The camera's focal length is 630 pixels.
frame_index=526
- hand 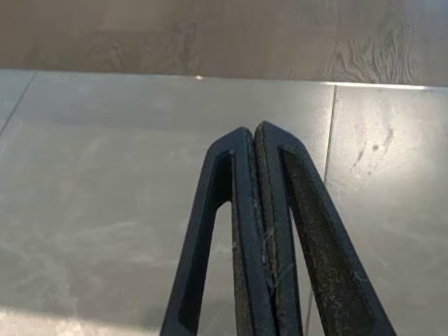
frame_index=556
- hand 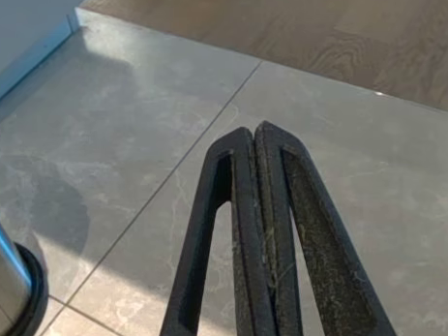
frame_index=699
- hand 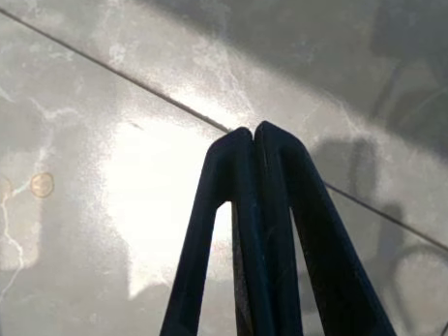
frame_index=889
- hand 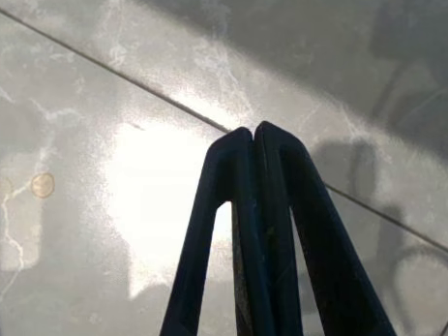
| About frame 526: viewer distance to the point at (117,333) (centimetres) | 83.2 |
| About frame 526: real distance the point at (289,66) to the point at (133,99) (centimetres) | 29.6 |
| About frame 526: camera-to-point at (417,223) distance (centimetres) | 90.6 |
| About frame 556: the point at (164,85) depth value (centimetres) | 115.0 |
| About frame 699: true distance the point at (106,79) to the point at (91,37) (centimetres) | 4.4 |
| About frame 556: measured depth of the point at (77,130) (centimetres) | 109.4 |
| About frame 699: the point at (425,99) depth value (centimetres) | 58.9 |
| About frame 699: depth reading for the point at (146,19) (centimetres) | 60.1 |
